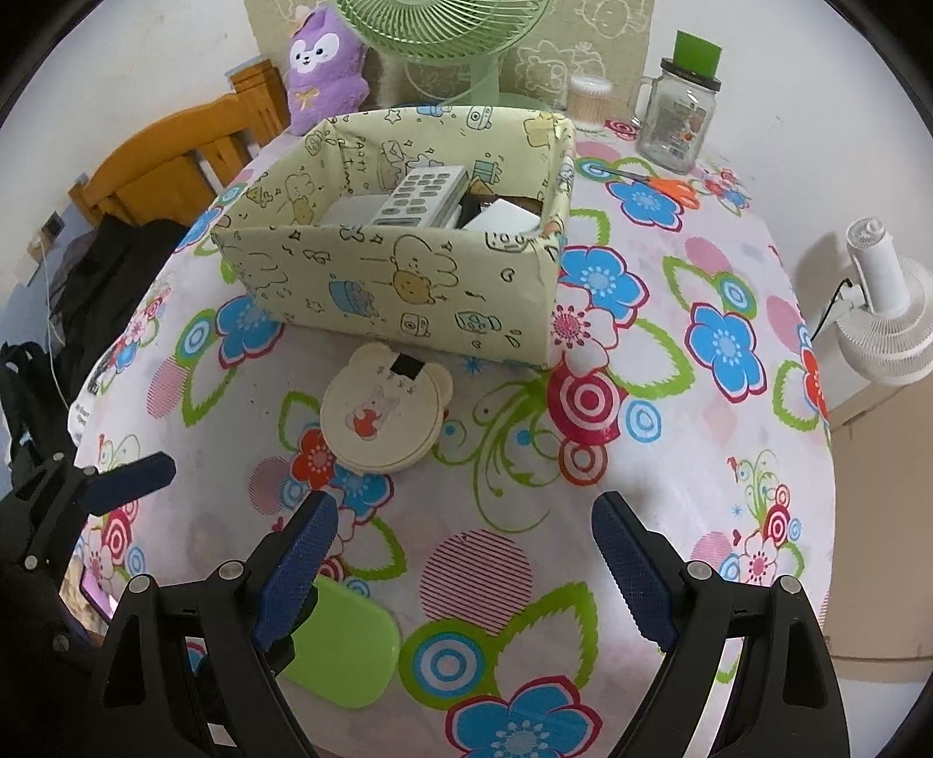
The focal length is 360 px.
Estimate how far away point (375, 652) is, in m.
0.151
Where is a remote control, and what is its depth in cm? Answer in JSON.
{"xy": [425, 195], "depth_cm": 20.9}
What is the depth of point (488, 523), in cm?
18.1
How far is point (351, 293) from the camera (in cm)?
18.0
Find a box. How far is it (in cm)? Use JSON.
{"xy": [407, 280], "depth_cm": 15.7}
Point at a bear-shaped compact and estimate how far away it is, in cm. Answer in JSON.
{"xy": [384, 414], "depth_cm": 19.9}
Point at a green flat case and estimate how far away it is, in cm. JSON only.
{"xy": [344, 652], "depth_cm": 15.0}
